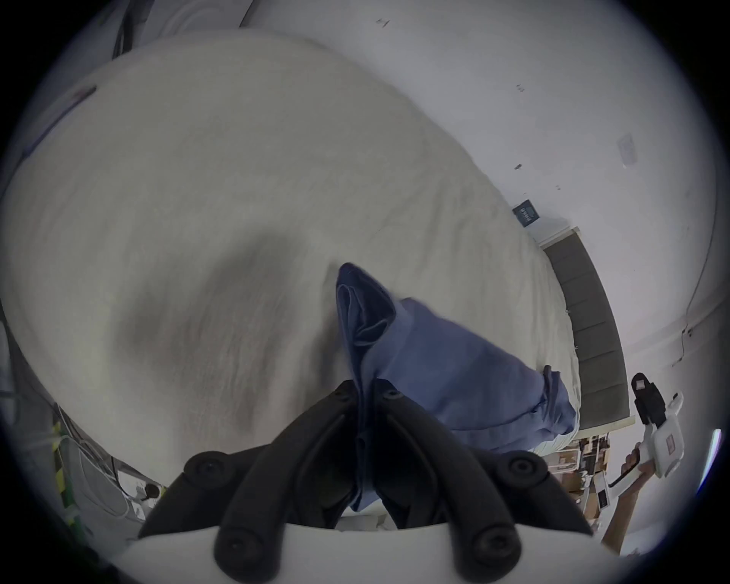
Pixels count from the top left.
What's the depth to pixel <337, 133> in m? Tell me briefly. It's 0.234 m away.
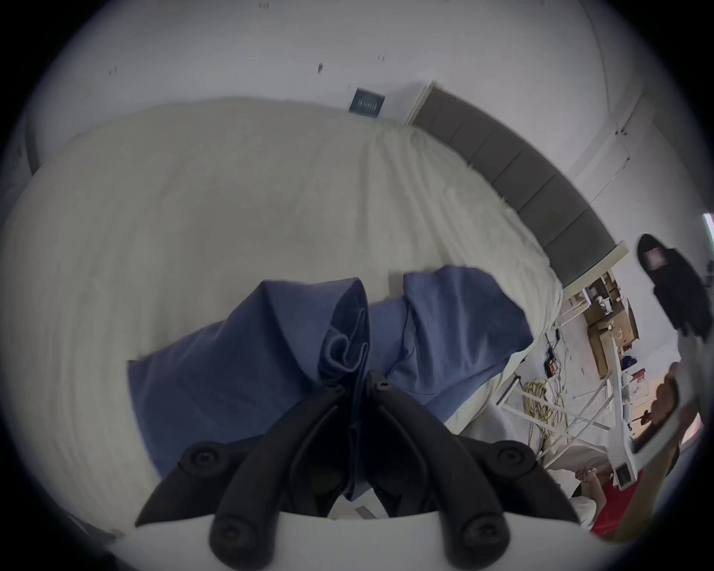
What's the depth to pixel <198, 150> in m? Tell me briefly. It's 0.270 m away.
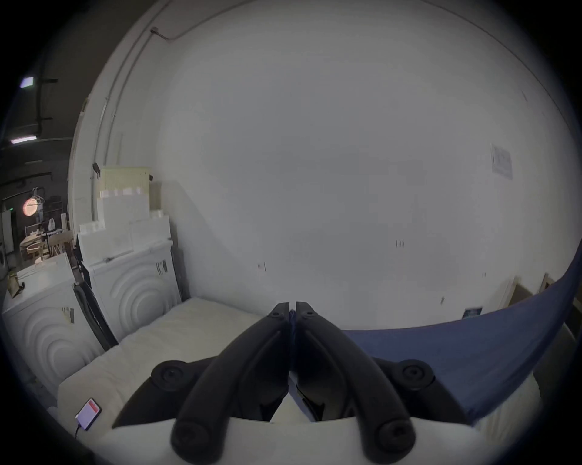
What's the depth to pixel <247, 142> in m? Tell me briefly. It's 0.778 m away.
